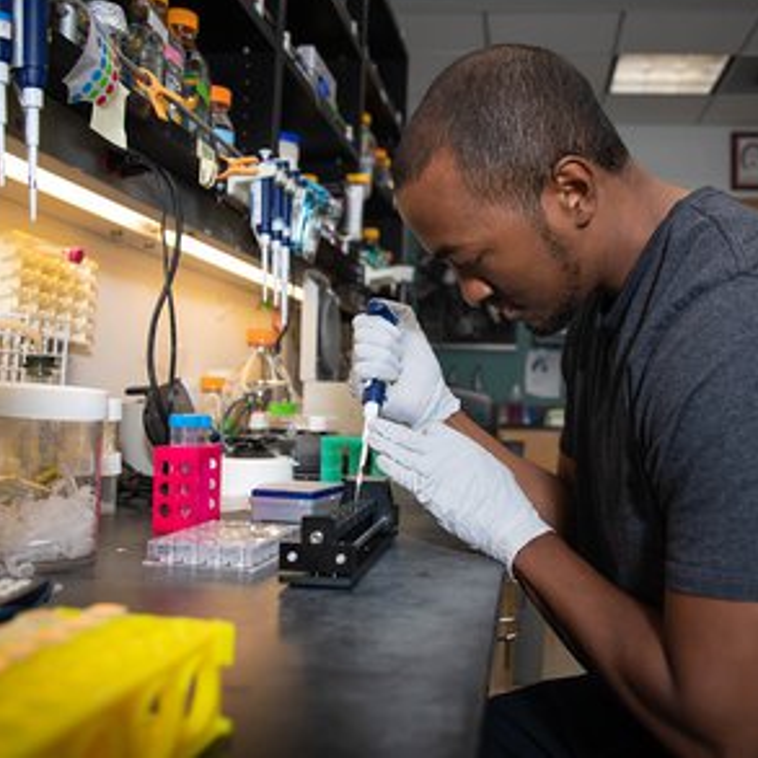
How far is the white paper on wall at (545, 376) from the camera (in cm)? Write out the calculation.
Edge pixels: (543, 347), (543, 398)
Actual span ≈ 32.3 cm
Span in the image = 398 − 347 = 51 px
Focal length ≈ 770 px
Distance from the camera = focal length × actual span ÷ span in the image = 770 × 32.3 ÷ 51 = 487.7 cm
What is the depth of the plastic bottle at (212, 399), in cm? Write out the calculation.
Edge pixels: (220, 375), (216, 427)
Actual span ≈ 11.5 cm
Span in the image = √((220 − 216)² + (427 − 375)²) = 52 px
Distance from the camera = focal length × actual span ÷ span in the image = 770 × 11.5 ÷ 52 = 170.3 cm
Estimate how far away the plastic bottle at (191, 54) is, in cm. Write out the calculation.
Edge pixels: (183, 6), (202, 119)
Actual span ≈ 20.0 cm
Span in the image = √((202 − 183)² + (119 − 6)²) = 115 px
Distance from the camera = focal length × actual span ÷ span in the image = 770 × 20.0 ÷ 115 = 133.9 cm
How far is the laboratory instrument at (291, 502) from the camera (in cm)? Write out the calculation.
Edge pixels: (249, 499), (340, 499)
Actual span ≈ 11.9 cm
Span in the image = 340 − 249 = 91 px
Distance from the camera = focal length × actual span ÷ span in the image = 770 × 11.9 ÷ 91 = 100.7 cm
